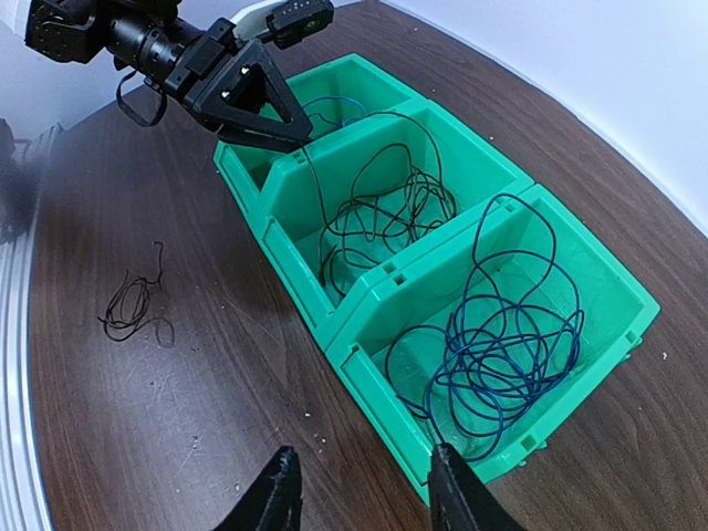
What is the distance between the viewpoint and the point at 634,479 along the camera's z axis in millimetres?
190

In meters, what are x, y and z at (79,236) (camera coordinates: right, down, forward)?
(-0.343, -0.033, 0.370)

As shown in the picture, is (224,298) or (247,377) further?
(224,298)

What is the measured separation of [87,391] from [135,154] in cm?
32.3

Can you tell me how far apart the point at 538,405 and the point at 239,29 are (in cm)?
33.6

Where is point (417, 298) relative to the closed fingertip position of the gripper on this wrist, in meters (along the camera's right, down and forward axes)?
(0.034, -0.033, 0.138)

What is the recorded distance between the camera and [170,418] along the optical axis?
0.252 metres

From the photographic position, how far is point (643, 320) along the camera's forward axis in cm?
17.7

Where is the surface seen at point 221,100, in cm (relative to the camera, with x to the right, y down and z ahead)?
(-9.2, -10.8, 22.3)

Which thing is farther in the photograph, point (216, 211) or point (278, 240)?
point (216, 211)

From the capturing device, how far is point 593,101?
386mm

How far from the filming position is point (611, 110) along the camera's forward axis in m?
0.367

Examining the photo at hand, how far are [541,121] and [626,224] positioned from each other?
0.536ft

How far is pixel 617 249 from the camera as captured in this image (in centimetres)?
29.1

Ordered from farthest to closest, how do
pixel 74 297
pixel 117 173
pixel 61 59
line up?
pixel 117 173, pixel 74 297, pixel 61 59

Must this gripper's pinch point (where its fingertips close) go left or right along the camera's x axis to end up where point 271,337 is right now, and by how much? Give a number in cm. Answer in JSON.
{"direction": "left", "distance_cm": 7.0}

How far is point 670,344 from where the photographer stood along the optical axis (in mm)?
237

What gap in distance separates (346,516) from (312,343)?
5.08 inches

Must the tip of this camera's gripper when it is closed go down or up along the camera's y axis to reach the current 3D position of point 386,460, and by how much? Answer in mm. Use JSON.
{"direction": "down", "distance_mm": 77}

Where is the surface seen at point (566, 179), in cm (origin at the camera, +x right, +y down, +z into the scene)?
(21.3, -8.6, 34.0)

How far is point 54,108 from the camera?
0.536 metres

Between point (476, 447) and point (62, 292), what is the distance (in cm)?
43.3

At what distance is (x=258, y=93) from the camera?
25.4 cm

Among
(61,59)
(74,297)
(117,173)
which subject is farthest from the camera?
(117,173)

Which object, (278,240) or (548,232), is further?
(278,240)

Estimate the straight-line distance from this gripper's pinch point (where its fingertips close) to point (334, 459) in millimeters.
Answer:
160

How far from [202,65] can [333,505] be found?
304 millimetres
